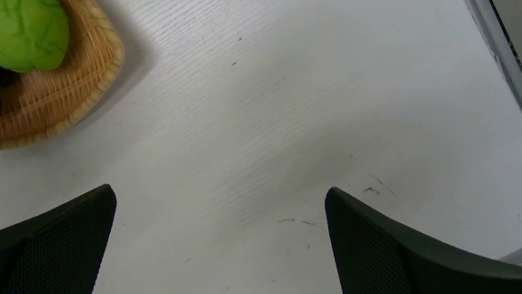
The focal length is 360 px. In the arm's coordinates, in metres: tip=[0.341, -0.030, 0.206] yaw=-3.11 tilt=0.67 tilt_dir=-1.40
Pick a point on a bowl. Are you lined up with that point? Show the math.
Bowl: at (45, 102)
Spot straight below the gripper: (251, 125)
Gap right in the image ≈ -0.198 m
Gap up in the image ≈ 0.020 m
Image right, in the arm's axes = (cos(yaw), sin(yaw)) = (cos(-3.11), sin(-3.11)) = (-1.000, -0.032)
Image up, in the arm's axes = (-sin(yaw), cos(yaw)) = (0.032, -1.000)
Move = gap right × image right + gap up × image up = -0.198 × (-1.000, -0.032) + 0.020 × (0.032, -1.000) = (0.199, -0.014) m
Goal = tip + move = (0.341, -0.030) + (0.199, -0.014) = (0.540, -0.044) m
Distance to move = √(0.199² + (-0.014)²) = 0.199 m
Lined up (within 0.02 m)? 0.199 ≥ 0.02, so no
